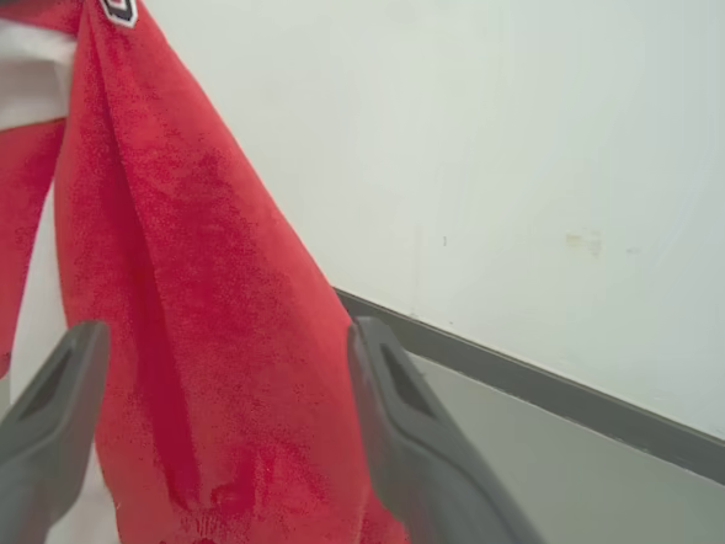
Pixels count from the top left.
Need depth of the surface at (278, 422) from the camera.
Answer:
Roughly 14.8 cm from the viewpoint.
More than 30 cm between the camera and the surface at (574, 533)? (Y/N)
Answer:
Y.
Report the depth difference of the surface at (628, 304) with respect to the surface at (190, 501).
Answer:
44.7 cm farther.
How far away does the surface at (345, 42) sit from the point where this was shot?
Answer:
The surface at (345, 42) sits about 63.7 cm away.
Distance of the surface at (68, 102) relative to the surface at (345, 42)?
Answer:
Close to 54.8 cm.
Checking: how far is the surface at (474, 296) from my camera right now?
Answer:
It's 69.0 cm away.
